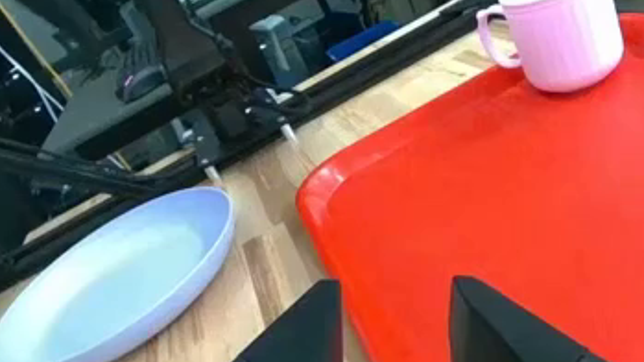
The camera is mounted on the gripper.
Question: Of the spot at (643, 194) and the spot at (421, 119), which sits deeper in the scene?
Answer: the spot at (421, 119)

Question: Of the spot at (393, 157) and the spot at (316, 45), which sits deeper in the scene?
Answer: the spot at (316, 45)

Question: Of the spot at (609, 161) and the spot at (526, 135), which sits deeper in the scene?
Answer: the spot at (526, 135)

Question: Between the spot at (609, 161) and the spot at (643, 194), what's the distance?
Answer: about 5.0 centimetres

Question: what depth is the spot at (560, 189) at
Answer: about 40.6 centimetres

